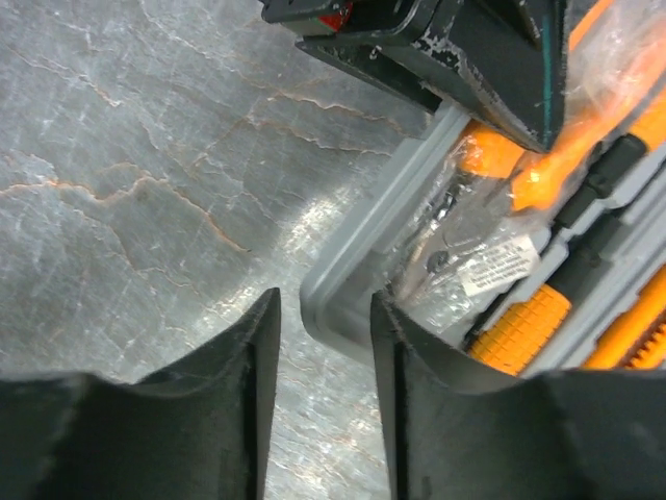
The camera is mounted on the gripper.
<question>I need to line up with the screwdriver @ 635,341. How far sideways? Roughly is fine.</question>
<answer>right 13 cm</answer>
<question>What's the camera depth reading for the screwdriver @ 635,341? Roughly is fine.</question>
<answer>17 cm</answer>
